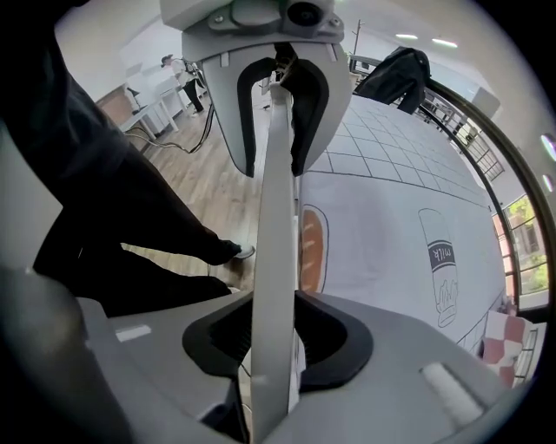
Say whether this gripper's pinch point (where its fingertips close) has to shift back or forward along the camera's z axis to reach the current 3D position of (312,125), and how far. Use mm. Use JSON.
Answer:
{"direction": "back", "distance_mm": 23}

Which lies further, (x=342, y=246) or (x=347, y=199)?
(x=347, y=199)

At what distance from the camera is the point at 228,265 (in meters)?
0.89

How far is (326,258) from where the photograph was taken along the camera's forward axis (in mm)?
137

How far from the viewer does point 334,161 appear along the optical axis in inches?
7.66

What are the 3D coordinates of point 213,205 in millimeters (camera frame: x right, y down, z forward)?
(-553, -172, 1044)

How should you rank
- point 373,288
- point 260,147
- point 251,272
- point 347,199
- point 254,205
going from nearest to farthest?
point 373,288 → point 347,199 → point 251,272 → point 254,205 → point 260,147

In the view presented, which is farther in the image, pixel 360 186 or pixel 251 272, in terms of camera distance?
pixel 251 272

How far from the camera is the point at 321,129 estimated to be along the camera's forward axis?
8.7 centimetres

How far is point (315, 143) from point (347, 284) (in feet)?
0.46

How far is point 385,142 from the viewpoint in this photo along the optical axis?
0.730 feet

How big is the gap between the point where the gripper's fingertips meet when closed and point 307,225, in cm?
8.3

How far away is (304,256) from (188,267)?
3.487 ft

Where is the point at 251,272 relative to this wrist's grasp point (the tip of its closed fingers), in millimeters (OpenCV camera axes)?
(-180, 280, 772)

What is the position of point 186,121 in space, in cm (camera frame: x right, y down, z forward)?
(-178.6, -201.4, 184.4)

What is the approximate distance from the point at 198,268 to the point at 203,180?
0.83 meters

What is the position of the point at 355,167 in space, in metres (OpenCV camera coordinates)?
(0.128, -0.095, 0.189)

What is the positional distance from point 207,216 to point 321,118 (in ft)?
3.66

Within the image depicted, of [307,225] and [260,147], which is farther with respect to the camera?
[260,147]

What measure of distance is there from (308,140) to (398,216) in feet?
0.56

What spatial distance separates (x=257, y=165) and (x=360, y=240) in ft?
4.19

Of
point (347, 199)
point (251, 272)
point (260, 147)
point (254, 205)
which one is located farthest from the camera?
point (260, 147)

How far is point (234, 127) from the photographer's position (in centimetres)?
8.0

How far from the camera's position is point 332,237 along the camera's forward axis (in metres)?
0.15

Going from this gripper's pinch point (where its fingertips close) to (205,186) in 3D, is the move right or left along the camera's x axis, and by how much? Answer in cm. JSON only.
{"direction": "left", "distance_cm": 68.6}

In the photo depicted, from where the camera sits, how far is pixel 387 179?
179 millimetres

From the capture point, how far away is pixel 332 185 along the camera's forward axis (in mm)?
176
